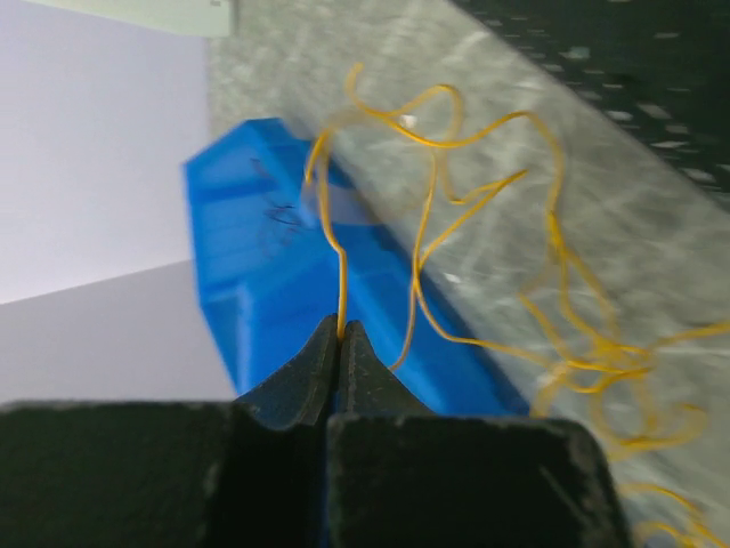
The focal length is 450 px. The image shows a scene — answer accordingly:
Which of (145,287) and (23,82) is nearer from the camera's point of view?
(23,82)

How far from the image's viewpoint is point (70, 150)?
663 millimetres

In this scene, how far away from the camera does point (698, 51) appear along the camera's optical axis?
15.2 cm

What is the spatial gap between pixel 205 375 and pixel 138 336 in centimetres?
14.9

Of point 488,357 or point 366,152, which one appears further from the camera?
point 366,152

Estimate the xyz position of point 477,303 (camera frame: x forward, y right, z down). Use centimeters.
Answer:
(28.1, 7.2, 1.7)

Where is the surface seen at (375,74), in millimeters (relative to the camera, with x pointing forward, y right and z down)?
(307, 9, -139)

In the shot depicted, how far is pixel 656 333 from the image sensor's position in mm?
191

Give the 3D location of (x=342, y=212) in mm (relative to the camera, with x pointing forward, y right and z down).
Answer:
(340, -16, -49)

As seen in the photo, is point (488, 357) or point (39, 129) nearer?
point (488, 357)

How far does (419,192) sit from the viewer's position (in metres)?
0.301

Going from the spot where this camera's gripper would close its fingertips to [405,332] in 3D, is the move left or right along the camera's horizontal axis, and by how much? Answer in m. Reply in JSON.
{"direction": "right", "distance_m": 0.032}

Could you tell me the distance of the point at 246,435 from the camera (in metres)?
0.040

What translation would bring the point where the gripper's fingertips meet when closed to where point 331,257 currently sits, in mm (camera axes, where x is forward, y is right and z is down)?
(163, -17, -31)

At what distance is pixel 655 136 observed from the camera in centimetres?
17.0

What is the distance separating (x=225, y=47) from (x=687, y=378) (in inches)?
22.57

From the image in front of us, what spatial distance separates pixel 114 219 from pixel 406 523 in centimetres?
89.1

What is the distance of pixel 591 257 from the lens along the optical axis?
207 mm

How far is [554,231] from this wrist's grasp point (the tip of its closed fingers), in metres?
0.129

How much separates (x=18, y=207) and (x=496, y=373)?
0.763 meters

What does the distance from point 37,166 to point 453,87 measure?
675 mm

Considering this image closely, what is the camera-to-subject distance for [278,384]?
90 mm

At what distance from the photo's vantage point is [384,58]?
0.294m

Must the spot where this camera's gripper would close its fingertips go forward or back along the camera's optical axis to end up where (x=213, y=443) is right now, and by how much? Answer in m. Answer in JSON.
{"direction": "back", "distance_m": 0.116}

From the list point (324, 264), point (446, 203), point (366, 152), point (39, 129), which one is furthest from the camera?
point (39, 129)

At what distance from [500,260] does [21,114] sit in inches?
26.53

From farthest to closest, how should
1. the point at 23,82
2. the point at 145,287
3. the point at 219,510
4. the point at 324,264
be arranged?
the point at 145,287
the point at 23,82
the point at 324,264
the point at 219,510
